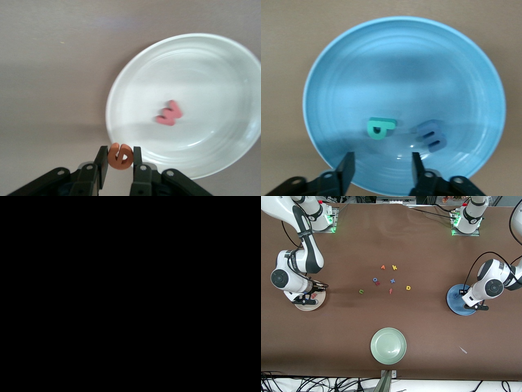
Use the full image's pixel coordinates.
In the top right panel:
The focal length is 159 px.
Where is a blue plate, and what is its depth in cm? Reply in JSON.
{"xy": [342, 53], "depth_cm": 14.7}
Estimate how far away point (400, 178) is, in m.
0.194
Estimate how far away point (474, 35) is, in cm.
14.7
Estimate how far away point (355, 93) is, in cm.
16.8
